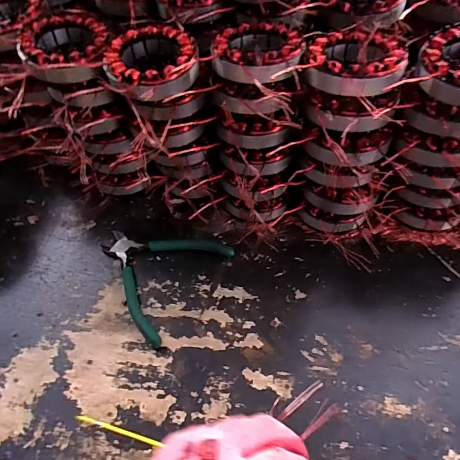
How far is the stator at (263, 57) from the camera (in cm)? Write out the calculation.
Edges: (210, 51), (303, 51)
Actual size across the line of sight ≈ 8.7 cm
Apparent size = 303 − 210 = 93 px
Focal length ≈ 360 px
Depth = focal length × actual size / apparent size = 360 × 8.7 / 93 = 33.7 cm
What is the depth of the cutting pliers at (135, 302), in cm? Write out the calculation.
Edges: (231, 247), (152, 346)
Actual size across the line of sight ≈ 14.3 cm
Apparent size = √((231 − 152)² + (346 − 247)²) = 127 px
Depth = focal length × actual size / apparent size = 360 × 14.3 / 127 = 40.5 cm
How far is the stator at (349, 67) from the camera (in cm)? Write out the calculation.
Edges: (304, 58), (408, 58)
Actual size across the line of sight ≈ 9.3 cm
Apparent size = 408 − 304 = 104 px
Depth = focal length × actual size / apparent size = 360 × 9.3 / 104 = 32.2 cm
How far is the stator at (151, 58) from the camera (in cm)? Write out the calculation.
Edges: (103, 64), (199, 64)
Actual size across the line of sight ≈ 9.2 cm
Apparent size = 199 − 103 = 96 px
Depth = focal length × actual size / apparent size = 360 × 9.2 / 96 = 34.5 cm
